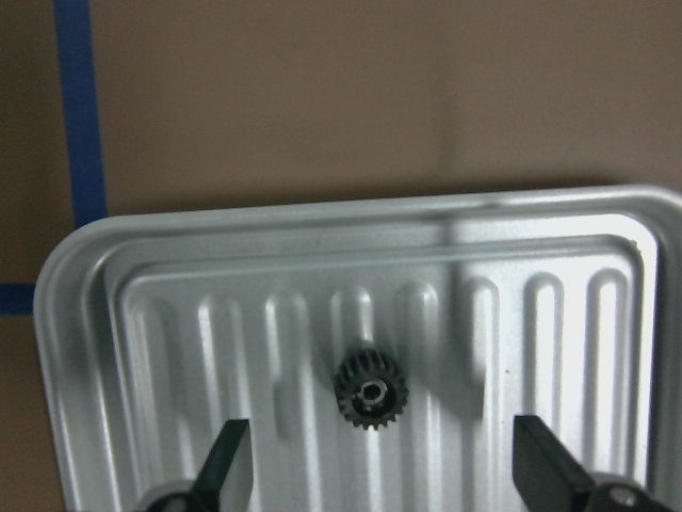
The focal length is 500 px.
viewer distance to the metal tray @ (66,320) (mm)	152
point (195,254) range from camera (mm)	153
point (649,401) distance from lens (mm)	168
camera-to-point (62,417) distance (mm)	157
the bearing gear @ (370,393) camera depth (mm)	155
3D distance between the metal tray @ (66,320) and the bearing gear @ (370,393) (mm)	96
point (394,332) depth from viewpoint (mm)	160
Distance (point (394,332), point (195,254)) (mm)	67
